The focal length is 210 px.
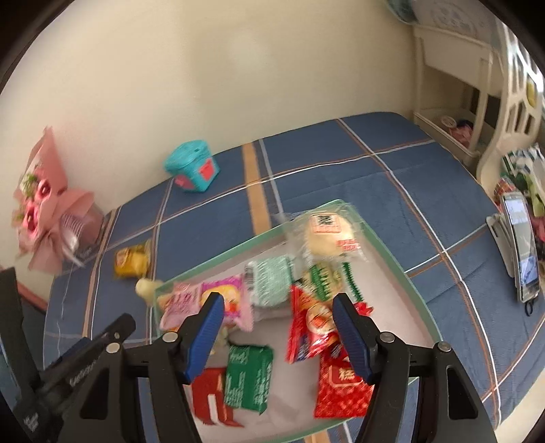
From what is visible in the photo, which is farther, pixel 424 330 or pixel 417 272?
pixel 417 272

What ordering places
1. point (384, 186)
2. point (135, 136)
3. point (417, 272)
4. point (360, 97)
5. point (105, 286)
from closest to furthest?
point (417, 272) < point (384, 186) < point (105, 286) < point (135, 136) < point (360, 97)

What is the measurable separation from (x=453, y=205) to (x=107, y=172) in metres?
0.733

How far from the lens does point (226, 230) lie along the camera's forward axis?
0.310m

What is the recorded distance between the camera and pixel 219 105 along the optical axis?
36.0cm

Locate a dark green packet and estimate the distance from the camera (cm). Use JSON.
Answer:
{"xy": [250, 378], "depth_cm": 16.9}

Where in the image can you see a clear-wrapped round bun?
(329, 235)

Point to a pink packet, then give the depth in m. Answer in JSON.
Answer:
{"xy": [231, 295], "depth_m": 0.190}

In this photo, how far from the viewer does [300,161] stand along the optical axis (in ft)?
1.170

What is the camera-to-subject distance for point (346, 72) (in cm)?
33.5

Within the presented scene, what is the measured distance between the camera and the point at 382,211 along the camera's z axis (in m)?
0.263

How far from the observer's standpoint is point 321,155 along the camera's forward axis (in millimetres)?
355

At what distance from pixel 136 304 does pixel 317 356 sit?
0.948ft

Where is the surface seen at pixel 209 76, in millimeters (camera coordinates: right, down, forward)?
(-131, -321, 304)

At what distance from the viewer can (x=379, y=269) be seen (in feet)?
0.723

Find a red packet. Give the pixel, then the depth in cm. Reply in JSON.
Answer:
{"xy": [341, 385], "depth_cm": 14.6}

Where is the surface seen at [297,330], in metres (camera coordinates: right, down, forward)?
(0.017, 0.072, 0.157)

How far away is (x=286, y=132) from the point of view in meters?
0.434

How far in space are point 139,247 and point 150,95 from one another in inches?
12.21

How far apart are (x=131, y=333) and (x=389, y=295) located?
260mm

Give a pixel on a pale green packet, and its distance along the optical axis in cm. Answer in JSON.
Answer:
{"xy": [273, 283], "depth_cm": 20.4}

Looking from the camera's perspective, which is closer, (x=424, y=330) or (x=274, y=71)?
(x=424, y=330)
